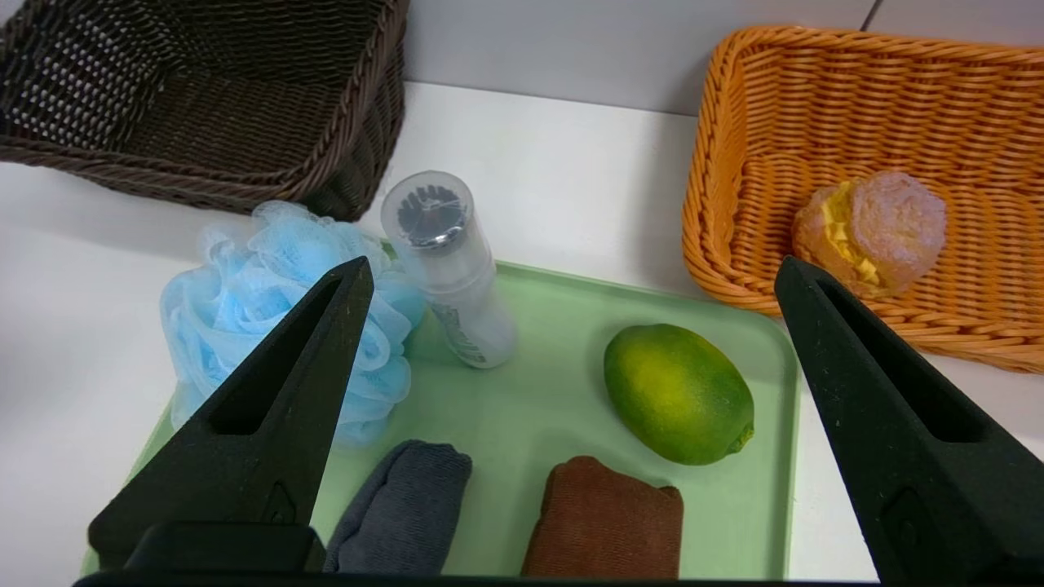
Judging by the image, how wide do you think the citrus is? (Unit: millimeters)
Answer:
87 mm
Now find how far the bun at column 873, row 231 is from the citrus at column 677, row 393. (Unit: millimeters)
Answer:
140 mm
